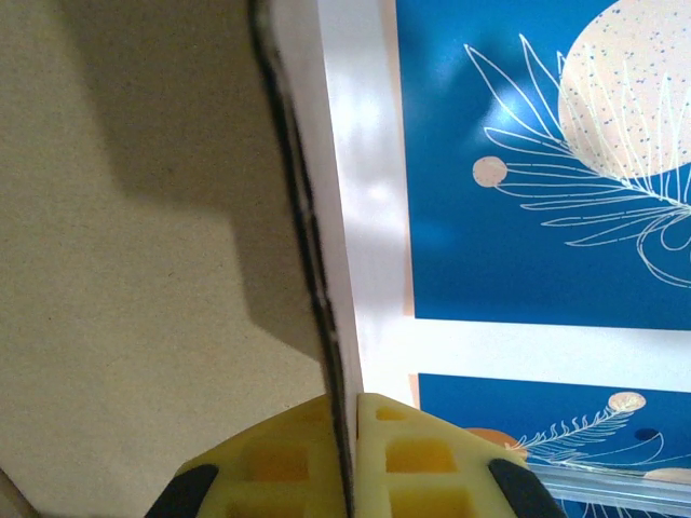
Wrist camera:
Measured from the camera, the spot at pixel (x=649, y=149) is 40.3 cm away.
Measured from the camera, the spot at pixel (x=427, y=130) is 43.4 cm away.
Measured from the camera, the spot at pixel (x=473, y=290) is 55.6 cm away.
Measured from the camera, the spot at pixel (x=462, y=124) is 42.4 cm away.
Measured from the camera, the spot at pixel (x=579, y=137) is 41.0 cm away.
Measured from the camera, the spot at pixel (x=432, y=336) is 62.3 cm away.
